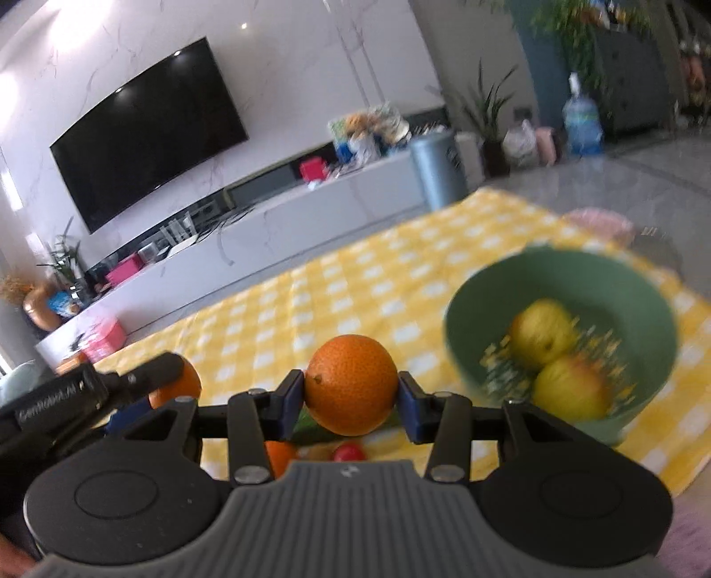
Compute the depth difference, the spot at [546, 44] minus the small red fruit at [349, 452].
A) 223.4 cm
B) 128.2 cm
B) 128.2 cm
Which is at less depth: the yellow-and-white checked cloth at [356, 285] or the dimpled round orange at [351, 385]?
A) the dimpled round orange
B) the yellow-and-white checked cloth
A) the dimpled round orange
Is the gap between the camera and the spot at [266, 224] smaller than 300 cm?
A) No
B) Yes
B) Yes
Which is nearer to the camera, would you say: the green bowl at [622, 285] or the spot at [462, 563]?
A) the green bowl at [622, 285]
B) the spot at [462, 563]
B) the spot at [462, 563]
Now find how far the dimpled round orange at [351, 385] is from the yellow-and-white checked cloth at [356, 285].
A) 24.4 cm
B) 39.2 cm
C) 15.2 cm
B) 39.2 cm
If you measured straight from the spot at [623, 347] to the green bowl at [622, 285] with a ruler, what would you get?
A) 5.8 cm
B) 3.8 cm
A) 5.8 cm
